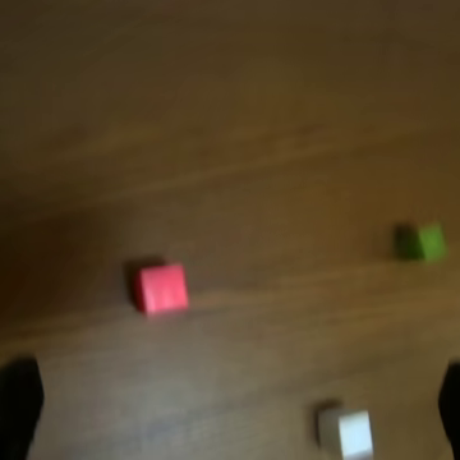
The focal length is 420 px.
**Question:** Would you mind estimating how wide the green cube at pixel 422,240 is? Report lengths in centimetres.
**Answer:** 4.3 centimetres

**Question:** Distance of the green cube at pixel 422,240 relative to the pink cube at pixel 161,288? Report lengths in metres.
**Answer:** 0.224 metres

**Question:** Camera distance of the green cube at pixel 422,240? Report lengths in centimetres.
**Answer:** 34.5 centimetres

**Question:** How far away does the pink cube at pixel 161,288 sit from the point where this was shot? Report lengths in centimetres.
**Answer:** 24.9 centimetres

